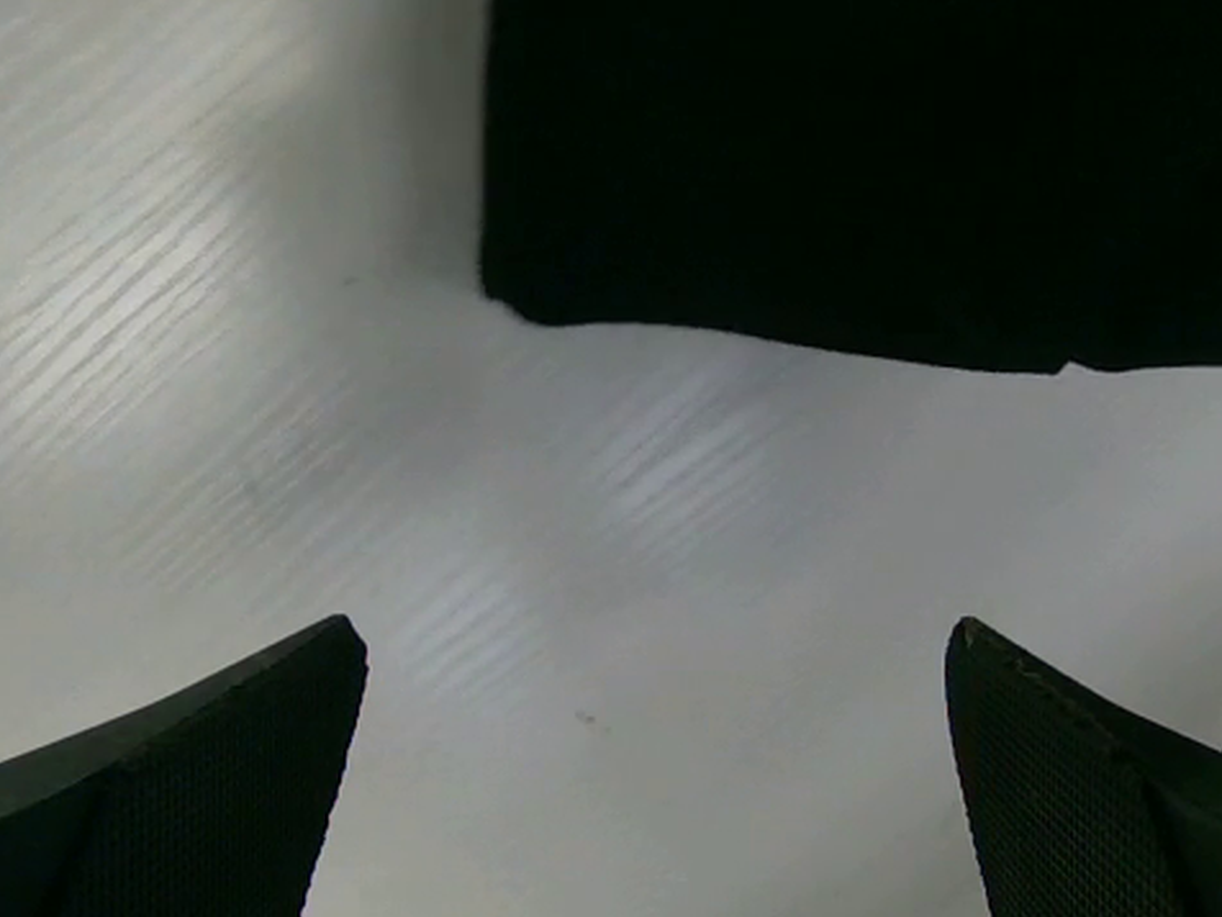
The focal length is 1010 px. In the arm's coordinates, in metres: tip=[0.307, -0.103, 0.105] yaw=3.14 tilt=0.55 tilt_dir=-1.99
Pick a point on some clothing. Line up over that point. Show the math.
Clothing: at (1043, 132)
Spot straight below the gripper: (567, 444)
Gap right in the image ≈ 0.107 m
Gap up in the image ≈ 0.068 m
Image right, in the arm's axes = (cos(yaw), sin(yaw)) = (cos(3.14), sin(3.14)) = (-1.000, 0.002)
Image up, in the arm's axes = (-sin(yaw), cos(yaw)) = (-0.002, -1.000)
Move = gap right × image right + gap up × image up = 0.107 × (-1.000, 0.002) + 0.068 × (-0.002, -1.000) = (-0.107, -0.068) m
New position = tip + move = (0.307, -0.103) + (-0.107, -0.068) = (0.200, -0.171) m
Distance to move = √((-0.107)² + (-0.068)²) = 0.127 m
Already lined up (within 0.02 m)? 0.127 ≥ 0.02, so no
